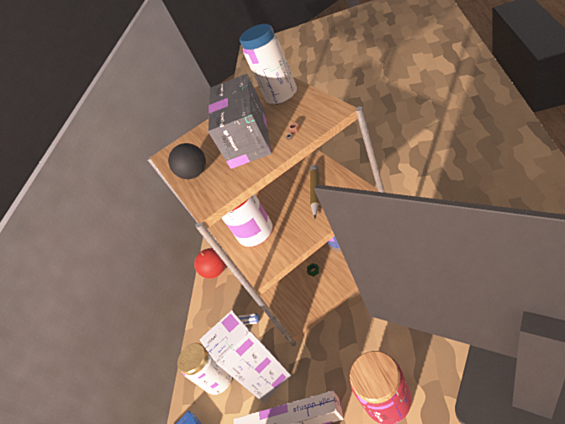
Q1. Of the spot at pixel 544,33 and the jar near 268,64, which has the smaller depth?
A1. Between the spot at pixel 544,33 and the jar near 268,64, the one closer to the camera is the jar near 268,64.

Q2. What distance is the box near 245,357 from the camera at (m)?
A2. Along the camera's viewing axis, the box near 245,357 is 0.71 meters out.

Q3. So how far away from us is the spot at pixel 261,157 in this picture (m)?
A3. The spot at pixel 261,157 has a depth from the camera of 0.65 meters.

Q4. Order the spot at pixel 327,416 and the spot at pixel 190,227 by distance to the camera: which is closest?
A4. The spot at pixel 327,416 and the spot at pixel 190,227 differ in depth, and the closer of them is the spot at pixel 327,416.

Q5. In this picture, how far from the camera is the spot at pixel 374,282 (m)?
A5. The distance from the camera to the spot at pixel 374,282 is 0.59 meters.

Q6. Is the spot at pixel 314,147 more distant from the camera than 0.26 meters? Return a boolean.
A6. true

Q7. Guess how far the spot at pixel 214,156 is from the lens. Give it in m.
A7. The spot at pixel 214,156 appears at a camera distance of 0.70 meters.

